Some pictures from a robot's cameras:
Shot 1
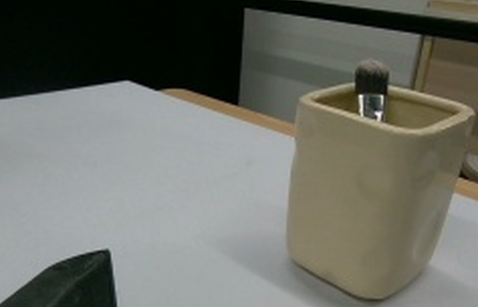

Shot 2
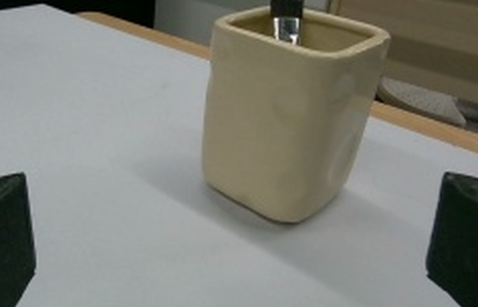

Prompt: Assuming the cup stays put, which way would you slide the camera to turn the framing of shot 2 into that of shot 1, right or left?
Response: Left.

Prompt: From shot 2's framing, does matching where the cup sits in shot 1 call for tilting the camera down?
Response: No.

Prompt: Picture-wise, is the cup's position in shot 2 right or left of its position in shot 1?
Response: Left.

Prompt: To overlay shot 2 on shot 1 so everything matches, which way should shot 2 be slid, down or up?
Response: Down.

